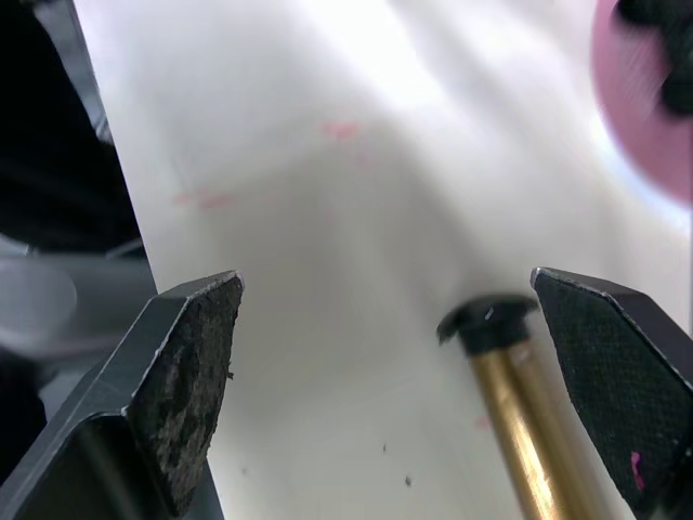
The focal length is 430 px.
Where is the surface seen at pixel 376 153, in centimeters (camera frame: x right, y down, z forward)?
(1.5, -5.6, 23.9)

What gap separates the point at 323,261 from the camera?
8.69 inches

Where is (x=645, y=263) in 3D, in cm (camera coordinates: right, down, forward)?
(14.4, 0.5, 20.3)

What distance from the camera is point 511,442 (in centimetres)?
18.2

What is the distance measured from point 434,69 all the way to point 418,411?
0.193 m

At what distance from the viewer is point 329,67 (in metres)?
0.264

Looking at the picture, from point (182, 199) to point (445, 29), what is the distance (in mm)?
192

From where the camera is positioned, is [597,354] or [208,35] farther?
[208,35]

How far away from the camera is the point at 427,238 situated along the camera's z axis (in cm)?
21.9

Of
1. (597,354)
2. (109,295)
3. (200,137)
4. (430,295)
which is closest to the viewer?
(597,354)

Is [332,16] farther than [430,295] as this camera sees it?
Yes

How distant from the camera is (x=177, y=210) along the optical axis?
0.793 feet

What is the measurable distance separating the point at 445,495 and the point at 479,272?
4.03 inches

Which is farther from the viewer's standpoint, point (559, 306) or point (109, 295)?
point (109, 295)

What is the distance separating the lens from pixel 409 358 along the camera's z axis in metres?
0.200

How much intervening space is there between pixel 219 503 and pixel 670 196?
26.4 cm

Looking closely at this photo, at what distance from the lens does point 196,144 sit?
255 millimetres

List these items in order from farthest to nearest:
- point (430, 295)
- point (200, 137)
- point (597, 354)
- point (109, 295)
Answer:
point (109, 295), point (200, 137), point (430, 295), point (597, 354)

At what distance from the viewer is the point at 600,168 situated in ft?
0.728

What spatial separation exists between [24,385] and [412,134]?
1.004 feet

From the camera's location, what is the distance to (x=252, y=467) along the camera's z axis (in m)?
0.193

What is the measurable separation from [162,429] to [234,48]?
0.275 m

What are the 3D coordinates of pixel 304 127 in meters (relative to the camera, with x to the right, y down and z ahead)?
(-0.027, -0.075, 0.250)
